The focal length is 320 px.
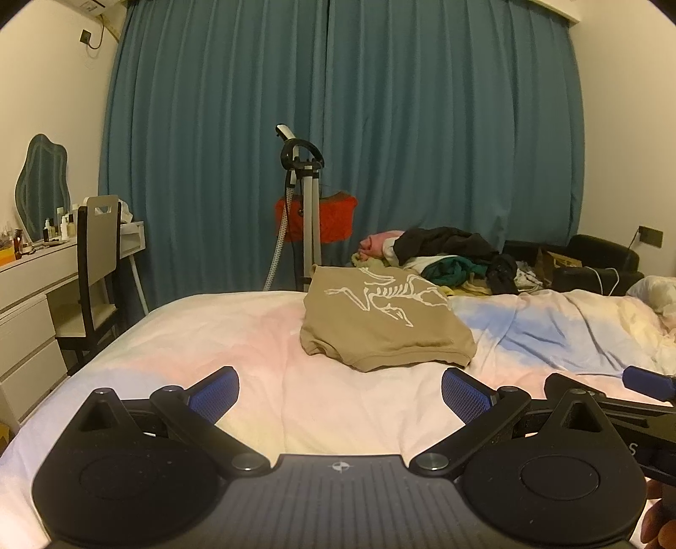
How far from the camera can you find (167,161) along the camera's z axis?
1491 mm

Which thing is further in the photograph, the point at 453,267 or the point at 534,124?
the point at 534,124

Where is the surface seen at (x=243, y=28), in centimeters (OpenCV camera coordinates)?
(-57.0, -148.3, 124.8)

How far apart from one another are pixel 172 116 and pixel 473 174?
1743 mm

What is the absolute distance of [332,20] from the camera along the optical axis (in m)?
1.238

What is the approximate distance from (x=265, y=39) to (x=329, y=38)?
0.354 metres

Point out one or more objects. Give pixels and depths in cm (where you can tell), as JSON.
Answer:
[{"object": "red basket", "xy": [336, 219], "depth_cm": 127.6}, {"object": "pastel bedspread", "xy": [262, 338], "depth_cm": 52.9}, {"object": "chair", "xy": [95, 275], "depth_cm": 98.0}, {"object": "dark armchair", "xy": [592, 264]}, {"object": "folded tan sweatshirt", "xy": [385, 325], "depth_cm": 52.7}, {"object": "white dresser", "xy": [30, 304]}]

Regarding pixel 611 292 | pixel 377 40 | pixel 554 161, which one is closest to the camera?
pixel 611 292

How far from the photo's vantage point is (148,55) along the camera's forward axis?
48.92 inches

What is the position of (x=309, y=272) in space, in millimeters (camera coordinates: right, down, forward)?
(-128, -67, 1179)

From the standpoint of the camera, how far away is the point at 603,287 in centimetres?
102.8

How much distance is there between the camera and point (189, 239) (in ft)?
5.342

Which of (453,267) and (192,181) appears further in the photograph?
(192,181)

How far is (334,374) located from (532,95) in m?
2.030

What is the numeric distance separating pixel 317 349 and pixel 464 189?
147.4cm

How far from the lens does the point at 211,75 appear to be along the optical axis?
1343 millimetres

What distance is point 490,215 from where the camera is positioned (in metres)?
1.601

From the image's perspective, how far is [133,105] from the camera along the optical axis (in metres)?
1.355
